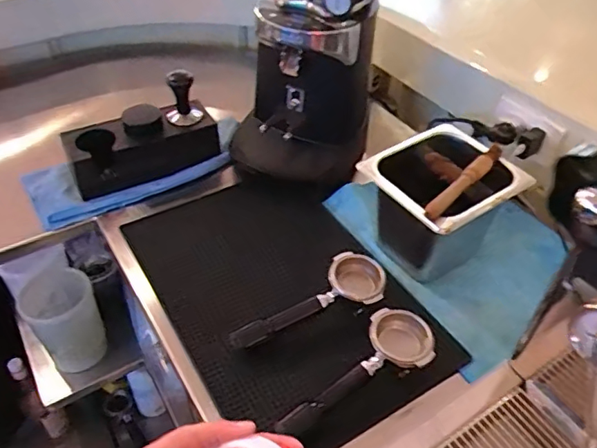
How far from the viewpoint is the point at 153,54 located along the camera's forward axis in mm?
1293

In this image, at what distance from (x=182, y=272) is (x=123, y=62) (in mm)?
627

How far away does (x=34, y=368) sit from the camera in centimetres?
115.5

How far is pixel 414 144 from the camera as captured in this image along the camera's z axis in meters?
0.727

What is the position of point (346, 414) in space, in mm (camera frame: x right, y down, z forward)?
(54, 215, 589)

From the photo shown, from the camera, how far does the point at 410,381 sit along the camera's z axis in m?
0.626

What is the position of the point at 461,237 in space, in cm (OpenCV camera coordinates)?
(22.1, 1.8, 70.8)

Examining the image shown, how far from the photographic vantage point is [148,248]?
825mm

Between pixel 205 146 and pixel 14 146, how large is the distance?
116.3cm

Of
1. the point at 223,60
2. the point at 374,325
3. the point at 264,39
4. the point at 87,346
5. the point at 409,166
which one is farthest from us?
the point at 223,60

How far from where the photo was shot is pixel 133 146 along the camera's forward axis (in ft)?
2.750

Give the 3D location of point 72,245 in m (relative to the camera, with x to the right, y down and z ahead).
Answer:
(-0.492, 0.046, 1.134)

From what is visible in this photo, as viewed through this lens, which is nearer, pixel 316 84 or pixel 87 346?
pixel 316 84

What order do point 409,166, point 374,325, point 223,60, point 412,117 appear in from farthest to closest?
point 223,60 → point 412,117 → point 409,166 → point 374,325

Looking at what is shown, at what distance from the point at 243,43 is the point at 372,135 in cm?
47.9

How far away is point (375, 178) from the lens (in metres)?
0.690

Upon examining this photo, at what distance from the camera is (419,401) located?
0.618 metres

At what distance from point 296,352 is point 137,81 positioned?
0.806 m

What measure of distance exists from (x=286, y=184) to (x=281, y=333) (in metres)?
0.309

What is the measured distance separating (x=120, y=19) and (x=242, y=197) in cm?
60.6

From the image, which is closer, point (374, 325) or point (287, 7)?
point (374, 325)

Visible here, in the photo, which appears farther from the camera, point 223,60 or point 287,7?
point 223,60

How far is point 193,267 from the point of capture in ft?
2.747
